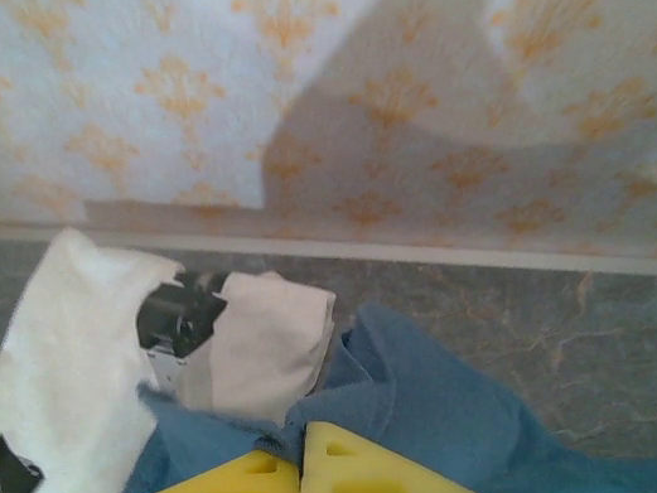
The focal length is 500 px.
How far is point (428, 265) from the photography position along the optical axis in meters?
0.457

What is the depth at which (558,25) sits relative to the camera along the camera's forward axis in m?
0.286

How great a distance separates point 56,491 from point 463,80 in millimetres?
373

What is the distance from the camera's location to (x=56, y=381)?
13.21 inches

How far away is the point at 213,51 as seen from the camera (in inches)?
11.82

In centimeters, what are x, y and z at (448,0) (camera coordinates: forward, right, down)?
(27.4, 6.3, -13.1)

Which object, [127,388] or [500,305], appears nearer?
[127,388]

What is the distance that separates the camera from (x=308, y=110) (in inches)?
13.40

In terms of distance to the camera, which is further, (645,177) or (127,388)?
(645,177)

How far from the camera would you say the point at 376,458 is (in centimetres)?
7.5

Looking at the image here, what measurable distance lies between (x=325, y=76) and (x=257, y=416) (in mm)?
235

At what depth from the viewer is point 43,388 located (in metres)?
0.333

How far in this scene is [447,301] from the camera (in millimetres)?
440

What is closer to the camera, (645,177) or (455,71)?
(455,71)

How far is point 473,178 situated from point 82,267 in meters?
0.316

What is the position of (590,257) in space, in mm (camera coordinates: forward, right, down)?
(474, 243, 11)

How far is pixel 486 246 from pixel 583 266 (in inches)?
3.52
